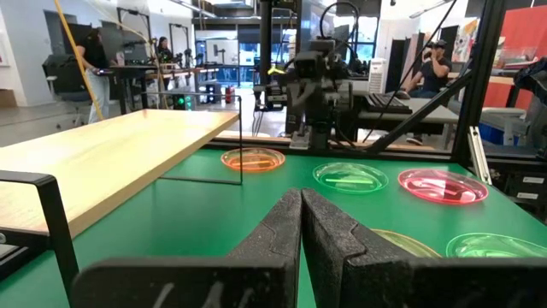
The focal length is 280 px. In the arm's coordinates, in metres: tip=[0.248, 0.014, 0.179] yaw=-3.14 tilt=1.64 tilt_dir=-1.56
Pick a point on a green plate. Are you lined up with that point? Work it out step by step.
Green plate: at (473, 245)
Going straight down, the gripper lands: below the picture
Offset right in the picture: about 0.269 m
Offset up in the picture: about 0.238 m
Picture right, in the arm's axes = (cos(yaw), sin(yaw)) = (cos(-3.14), sin(-3.14)) = (-1.000, -0.002)
Picture up, in the arm's axes = (-sin(yaw), cos(yaw)) = (0.002, -1.000)
Move = offset right * picture right + offset up * picture up = 0.269 * (-1.000, -0.002) + 0.238 * (0.002, -1.000) = (-0.269, -0.239) m
New position = tip + move = (0.248, 0.014) + (-0.269, -0.239) = (-0.021, -0.225) m
Distance to move = sqrt((-0.269)^2 + (-0.239)^2) = 0.360 m
Lined up (within 0.02 m)? 0.360 >= 0.02, so no
